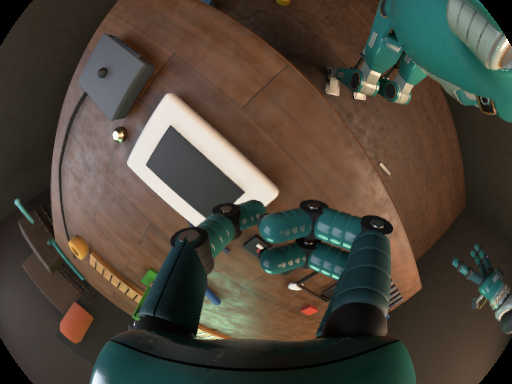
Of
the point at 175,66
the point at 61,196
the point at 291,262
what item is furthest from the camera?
the point at 61,196

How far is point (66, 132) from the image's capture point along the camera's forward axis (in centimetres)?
34.2

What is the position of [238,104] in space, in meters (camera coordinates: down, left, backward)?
(-0.184, 0.037, -0.342)

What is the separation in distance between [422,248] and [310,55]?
2.455 meters

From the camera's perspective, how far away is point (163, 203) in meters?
0.447

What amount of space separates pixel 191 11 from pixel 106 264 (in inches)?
40.57

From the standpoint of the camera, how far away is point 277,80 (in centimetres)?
31.7

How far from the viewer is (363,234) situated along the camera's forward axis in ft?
0.212

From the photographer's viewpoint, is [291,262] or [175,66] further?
[175,66]

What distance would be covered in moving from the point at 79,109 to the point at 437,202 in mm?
2733

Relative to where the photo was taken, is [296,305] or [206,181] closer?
[206,181]

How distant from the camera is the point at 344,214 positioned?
7.8cm

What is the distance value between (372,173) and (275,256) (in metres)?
0.424

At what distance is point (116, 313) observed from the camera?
3.308ft

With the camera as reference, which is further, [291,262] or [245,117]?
[245,117]

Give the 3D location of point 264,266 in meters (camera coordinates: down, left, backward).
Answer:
(0.040, -0.005, -0.089)

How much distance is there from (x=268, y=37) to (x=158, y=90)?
0.927m

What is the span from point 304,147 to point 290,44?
0.946 meters

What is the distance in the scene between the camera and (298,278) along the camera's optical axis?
0.546m

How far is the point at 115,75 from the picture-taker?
0.253 meters

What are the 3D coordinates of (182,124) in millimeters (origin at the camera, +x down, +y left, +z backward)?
(-140, 152, -328)

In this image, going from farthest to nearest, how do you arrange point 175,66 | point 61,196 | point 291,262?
1. point 61,196
2. point 175,66
3. point 291,262

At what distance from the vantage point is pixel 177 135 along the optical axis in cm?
33.4
